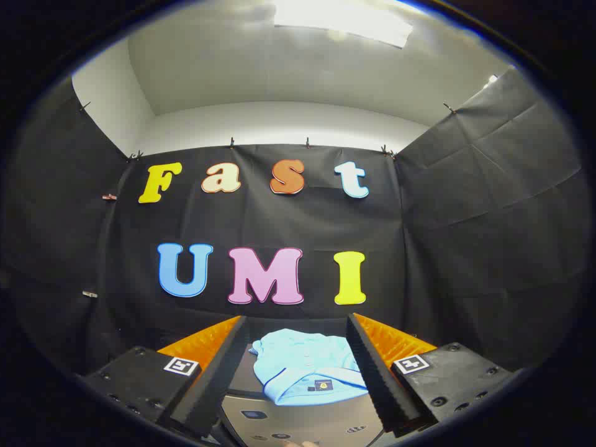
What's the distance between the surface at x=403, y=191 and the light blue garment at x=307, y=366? It comes to 1.084 m.
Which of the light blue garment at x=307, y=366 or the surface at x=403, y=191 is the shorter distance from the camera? The light blue garment at x=307, y=366, it seems.
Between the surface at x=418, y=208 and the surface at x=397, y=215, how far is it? They're about 0.143 m apart.
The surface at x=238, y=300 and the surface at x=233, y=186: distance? Just about 0.680 m.
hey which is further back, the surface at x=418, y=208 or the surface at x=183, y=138 The surface at x=183, y=138 sits farther back.
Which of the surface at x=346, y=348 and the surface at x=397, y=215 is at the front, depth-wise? The surface at x=346, y=348 is closer to the camera.
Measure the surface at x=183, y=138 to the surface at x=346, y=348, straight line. Around 2.386 m, point to point.
